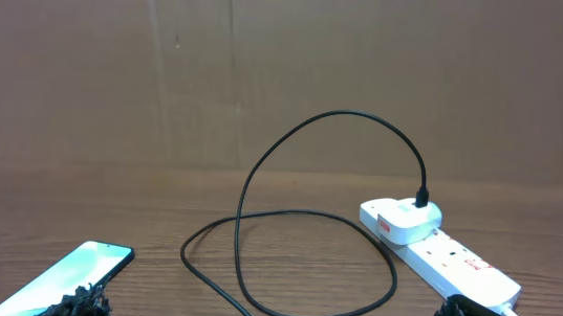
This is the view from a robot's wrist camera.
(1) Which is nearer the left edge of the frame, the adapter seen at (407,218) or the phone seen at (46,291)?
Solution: the phone
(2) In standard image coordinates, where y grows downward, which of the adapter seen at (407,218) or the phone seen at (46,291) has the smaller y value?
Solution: the adapter
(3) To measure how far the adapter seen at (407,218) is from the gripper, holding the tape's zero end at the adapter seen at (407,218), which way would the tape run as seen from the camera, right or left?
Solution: left
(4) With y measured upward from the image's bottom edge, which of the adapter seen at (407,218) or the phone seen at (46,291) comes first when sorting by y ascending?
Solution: the phone
